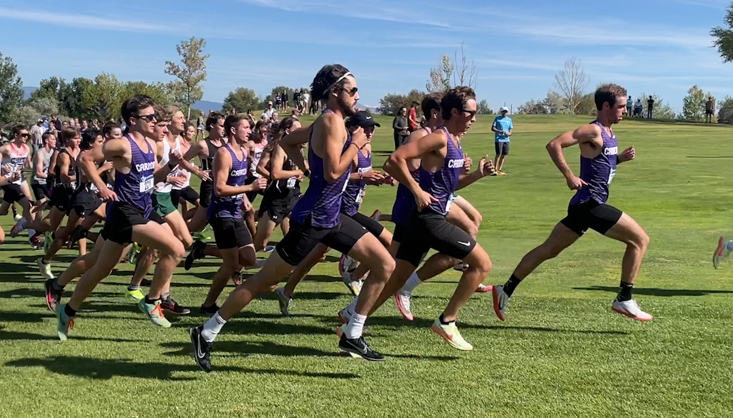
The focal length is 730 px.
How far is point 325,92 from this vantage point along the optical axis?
5062 mm

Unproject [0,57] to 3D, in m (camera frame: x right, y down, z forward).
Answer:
(-37.27, -15.40, 74.56)

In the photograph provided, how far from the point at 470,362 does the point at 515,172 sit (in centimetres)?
1933

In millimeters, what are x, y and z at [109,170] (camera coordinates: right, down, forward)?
(-3192, -478, 9109)

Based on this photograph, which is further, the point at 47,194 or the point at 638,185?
the point at 638,185

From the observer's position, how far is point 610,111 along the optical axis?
21.2 ft

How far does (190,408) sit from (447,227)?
7.28 ft

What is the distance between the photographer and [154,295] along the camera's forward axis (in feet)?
21.4

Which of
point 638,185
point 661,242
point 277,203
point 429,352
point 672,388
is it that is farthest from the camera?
point 638,185

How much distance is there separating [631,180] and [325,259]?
44.6 feet

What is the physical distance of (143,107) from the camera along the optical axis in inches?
249

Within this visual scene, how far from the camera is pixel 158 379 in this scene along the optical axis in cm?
507

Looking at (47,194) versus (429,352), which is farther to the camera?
(47,194)

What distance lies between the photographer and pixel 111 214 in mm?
6156

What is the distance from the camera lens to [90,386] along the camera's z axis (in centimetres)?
496

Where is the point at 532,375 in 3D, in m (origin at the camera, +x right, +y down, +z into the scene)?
(1.13, 1.13, 4.99)

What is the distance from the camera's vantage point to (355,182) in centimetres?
739

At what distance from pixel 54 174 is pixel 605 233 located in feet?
26.9

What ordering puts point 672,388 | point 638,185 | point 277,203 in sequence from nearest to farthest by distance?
point 672,388 < point 277,203 < point 638,185

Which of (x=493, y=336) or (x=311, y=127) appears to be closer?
(x=311, y=127)

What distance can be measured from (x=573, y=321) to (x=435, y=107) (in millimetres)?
2509

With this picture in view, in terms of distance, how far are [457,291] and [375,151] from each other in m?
27.2

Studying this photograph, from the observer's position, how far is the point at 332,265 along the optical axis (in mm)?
10102
